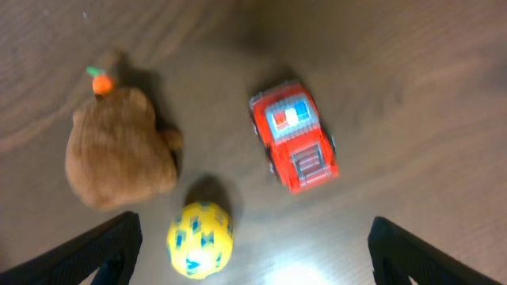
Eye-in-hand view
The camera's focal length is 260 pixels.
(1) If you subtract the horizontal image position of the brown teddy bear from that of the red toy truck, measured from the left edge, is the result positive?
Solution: yes
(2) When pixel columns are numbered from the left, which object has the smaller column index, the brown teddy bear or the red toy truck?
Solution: the brown teddy bear
